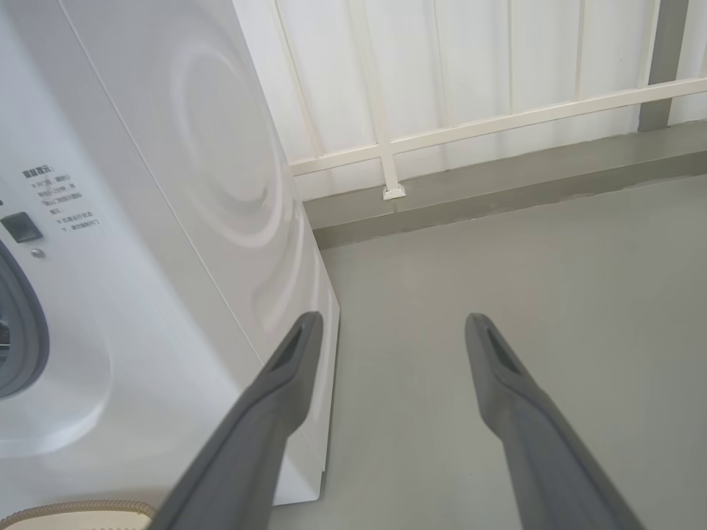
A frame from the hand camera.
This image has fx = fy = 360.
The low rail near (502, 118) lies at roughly 114.1 cm from the camera.
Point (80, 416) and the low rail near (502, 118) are 124.0 cm apart.
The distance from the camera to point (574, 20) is 102.1 cm.
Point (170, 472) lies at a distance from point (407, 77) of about 116.6 cm.
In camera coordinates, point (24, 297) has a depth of 33.3 cm.
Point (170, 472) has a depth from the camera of 44.7 cm.
